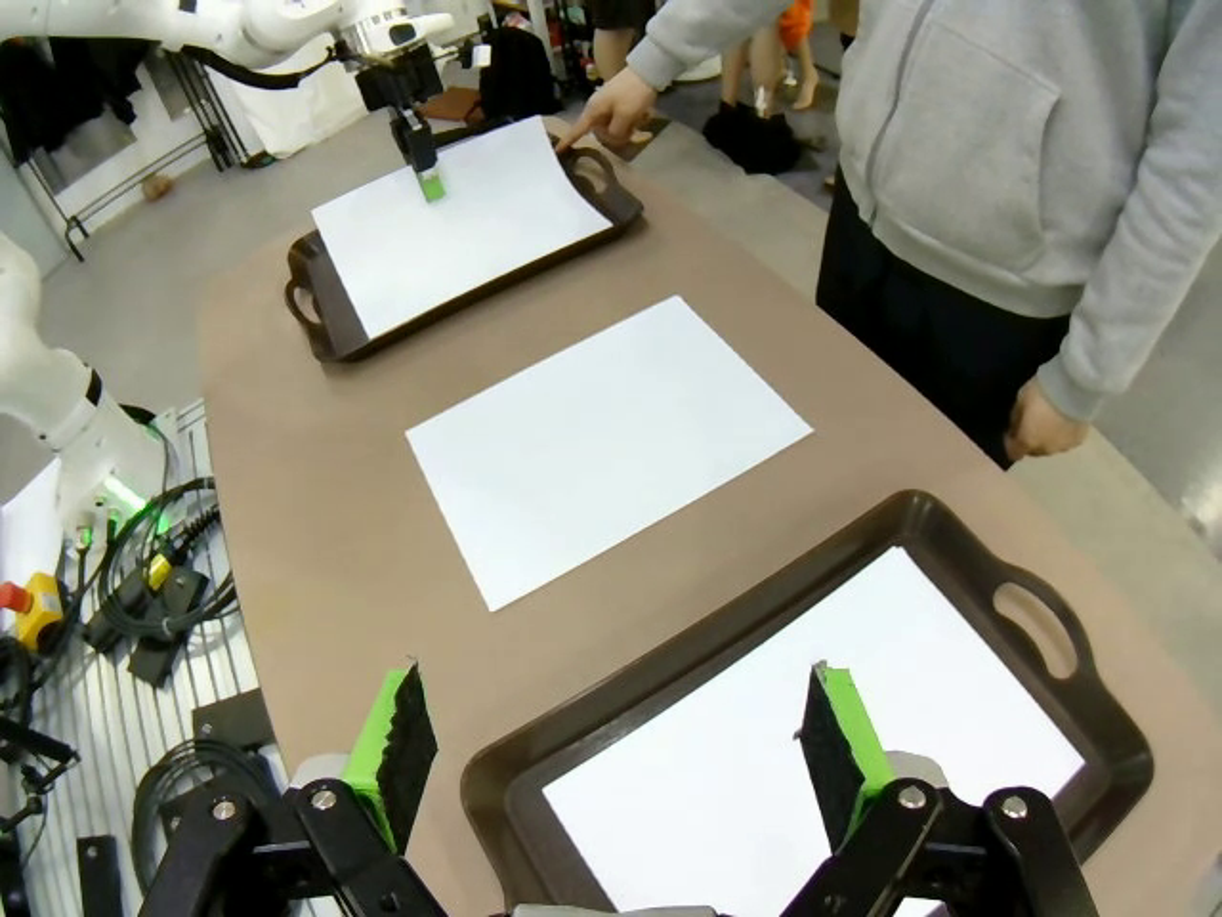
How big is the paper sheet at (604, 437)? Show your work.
Physical size ≈ 29.4 cm
Edges: (447, 523), (744, 361)
Apparent size = √((744 − 447)² + (523 − 361)²) = 338 px
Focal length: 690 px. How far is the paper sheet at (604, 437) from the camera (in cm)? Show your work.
Distance = focal length × physical size ÷ apparent size = 690 × 29.4 ÷ 338 = 60.0 cm
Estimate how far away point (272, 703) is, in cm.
47.6
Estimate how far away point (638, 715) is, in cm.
43.5
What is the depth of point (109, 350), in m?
2.36
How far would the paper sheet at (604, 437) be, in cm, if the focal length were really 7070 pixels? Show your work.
Distance = focal length × physical size ÷ apparent size = 7070 × 29.4 ÷ 338 = 615.0 cm
